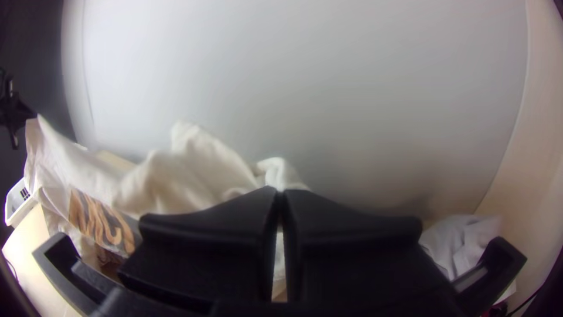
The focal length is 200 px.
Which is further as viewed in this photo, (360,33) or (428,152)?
(428,152)

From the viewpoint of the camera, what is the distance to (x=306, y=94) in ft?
1.479

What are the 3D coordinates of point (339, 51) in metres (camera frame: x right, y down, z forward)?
(0.124, -0.178, 0.396)

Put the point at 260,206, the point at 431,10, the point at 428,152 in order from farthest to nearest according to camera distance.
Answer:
the point at 428,152, the point at 431,10, the point at 260,206

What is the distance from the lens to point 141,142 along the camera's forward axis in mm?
648

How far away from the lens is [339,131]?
0.469 meters

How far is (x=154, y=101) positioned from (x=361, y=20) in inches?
24.92

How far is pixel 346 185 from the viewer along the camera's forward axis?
1.727 feet

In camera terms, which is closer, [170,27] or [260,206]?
[260,206]

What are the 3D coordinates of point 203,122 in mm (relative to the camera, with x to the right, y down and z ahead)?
(-221, -35, 541)

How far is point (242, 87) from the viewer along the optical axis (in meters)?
0.476

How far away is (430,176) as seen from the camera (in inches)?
18.28

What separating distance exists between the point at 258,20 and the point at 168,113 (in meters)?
0.394

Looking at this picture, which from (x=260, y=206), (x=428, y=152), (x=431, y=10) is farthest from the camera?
(x=428, y=152)

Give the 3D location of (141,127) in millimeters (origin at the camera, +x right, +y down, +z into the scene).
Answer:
(-522, -26, 618)

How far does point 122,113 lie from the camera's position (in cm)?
62.1

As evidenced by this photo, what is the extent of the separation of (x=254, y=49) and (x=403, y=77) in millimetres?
350

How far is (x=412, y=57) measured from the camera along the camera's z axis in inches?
14.19

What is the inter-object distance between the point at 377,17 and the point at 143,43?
66.8cm

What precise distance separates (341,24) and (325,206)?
0.418m

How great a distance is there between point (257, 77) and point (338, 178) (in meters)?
0.335

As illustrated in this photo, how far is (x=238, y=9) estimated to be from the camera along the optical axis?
399 millimetres
